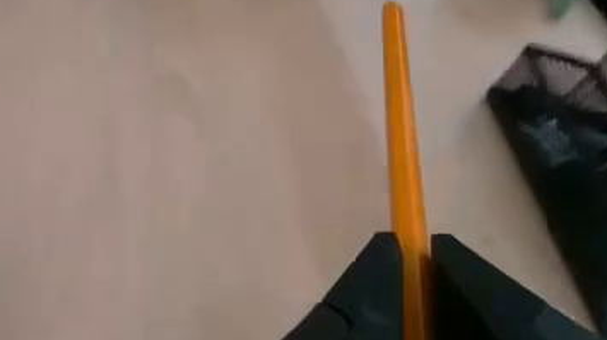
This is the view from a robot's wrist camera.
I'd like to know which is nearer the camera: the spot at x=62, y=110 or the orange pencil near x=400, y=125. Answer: orange pencil near x=400, y=125
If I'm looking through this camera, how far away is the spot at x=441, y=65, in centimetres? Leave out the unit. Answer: 29.7
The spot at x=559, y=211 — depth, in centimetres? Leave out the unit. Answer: 25.2
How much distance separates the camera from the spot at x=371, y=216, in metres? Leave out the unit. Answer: 0.214
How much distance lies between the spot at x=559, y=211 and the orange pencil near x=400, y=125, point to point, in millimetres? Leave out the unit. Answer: 164
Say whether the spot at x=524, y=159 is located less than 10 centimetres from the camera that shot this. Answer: no
